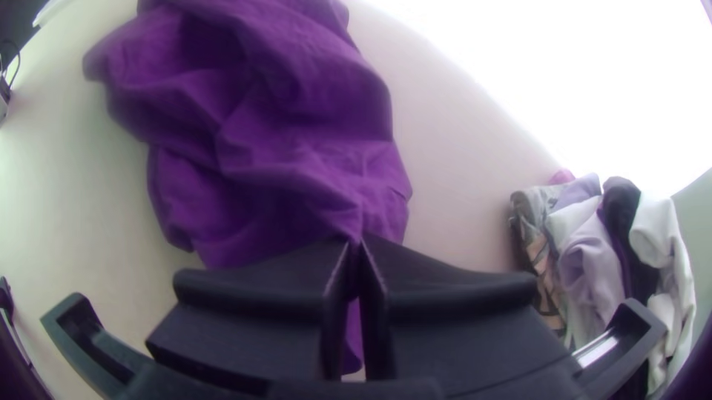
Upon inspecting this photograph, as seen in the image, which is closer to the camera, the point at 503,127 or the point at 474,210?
the point at 474,210

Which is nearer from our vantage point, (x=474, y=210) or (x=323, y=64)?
(x=323, y=64)

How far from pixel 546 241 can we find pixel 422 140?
0.177 metres

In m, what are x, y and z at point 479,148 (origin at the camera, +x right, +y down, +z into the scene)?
(0.151, -0.026, 0.287)

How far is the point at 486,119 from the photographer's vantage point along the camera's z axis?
0.320 m

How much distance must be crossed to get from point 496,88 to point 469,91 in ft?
0.280

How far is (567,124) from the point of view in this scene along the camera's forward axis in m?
0.446

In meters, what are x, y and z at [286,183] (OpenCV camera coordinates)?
(-0.032, 0.006, 0.114)

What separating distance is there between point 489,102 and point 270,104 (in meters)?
0.328

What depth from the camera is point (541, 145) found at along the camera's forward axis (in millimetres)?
351

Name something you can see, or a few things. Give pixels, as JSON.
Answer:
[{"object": "shirt", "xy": [281, 170]}]

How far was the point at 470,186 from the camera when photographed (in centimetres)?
25.5

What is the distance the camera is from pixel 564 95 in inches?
16.72

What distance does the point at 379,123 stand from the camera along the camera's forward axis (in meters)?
0.171

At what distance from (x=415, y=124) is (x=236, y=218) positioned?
20.4 cm

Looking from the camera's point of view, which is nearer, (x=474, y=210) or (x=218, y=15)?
(x=218, y=15)

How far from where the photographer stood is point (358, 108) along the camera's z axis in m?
0.166
